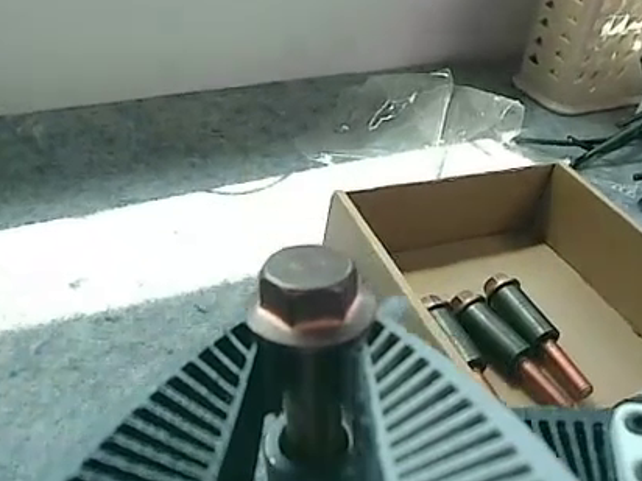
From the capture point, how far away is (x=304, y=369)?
0.367 feet

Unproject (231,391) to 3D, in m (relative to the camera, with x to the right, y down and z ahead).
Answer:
(-0.013, 0.022, 0.104)

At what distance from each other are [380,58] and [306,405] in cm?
51.6

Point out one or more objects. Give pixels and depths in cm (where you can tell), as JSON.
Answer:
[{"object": "copper bolt", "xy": [309, 296], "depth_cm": 10.9}, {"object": "clear plastic bag", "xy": [410, 115]}]

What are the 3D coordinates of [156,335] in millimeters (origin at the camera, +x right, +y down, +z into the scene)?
(-77, 44, 333)

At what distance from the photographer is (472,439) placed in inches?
3.50

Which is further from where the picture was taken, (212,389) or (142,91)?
(142,91)

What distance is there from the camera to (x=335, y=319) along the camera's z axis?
112mm

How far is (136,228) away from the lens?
0.393 metres

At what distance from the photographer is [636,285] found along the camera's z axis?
1.223 feet

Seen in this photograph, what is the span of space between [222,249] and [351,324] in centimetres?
28.2

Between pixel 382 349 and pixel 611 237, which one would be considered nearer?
pixel 382 349

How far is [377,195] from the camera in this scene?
370mm

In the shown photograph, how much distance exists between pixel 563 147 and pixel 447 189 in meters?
0.192

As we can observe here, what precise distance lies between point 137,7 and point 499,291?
0.982 feet

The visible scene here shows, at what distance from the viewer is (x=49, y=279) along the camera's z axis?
352 millimetres

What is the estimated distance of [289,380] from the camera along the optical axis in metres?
0.115
